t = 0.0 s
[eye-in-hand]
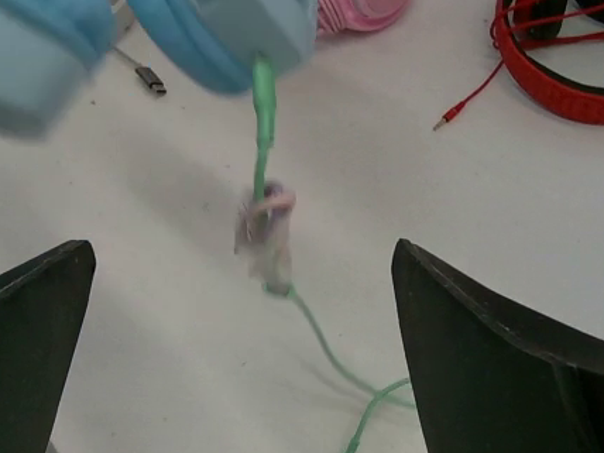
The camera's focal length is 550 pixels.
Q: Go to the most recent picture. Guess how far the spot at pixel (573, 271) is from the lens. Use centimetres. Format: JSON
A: {"value_cm": 40.3}
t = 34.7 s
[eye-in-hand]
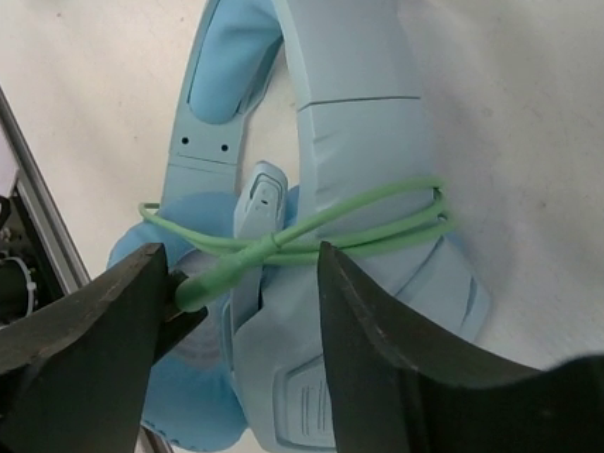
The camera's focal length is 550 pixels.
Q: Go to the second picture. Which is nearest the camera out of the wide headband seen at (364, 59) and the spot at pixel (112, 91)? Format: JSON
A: {"value": "wide headband seen at (364, 59)"}
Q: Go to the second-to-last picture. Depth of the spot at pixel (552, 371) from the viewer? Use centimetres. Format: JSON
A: {"value_cm": 7.4}
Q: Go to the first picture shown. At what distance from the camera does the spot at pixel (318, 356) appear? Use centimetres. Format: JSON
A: {"value_cm": 39.6}
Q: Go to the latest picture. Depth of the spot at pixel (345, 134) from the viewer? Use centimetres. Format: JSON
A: {"value_cm": 16.6}
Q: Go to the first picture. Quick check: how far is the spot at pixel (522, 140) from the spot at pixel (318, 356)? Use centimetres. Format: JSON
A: {"value_cm": 24.7}
